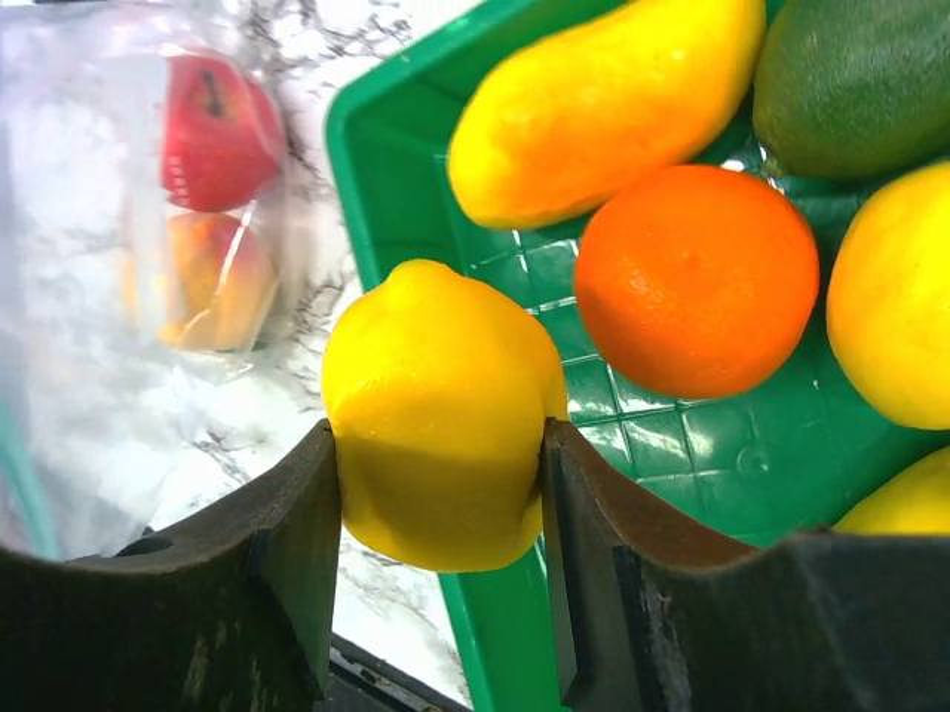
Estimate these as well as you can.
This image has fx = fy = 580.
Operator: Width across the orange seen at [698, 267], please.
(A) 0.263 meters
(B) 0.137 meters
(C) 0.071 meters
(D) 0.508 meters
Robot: C
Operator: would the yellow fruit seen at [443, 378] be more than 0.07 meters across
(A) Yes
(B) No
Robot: B
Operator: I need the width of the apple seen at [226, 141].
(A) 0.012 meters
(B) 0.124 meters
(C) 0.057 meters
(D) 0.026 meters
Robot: C
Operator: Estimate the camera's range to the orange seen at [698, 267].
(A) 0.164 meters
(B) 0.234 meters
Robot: A
